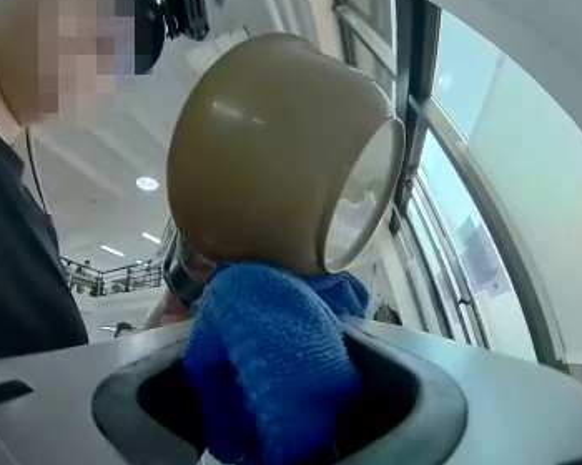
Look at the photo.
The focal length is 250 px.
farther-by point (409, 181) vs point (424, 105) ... 0.9 meters.
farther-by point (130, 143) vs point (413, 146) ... 3.0 meters.
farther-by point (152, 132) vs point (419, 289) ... 1.6 meters.
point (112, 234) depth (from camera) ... 6.1 meters.
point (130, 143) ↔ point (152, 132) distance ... 0.6 meters.
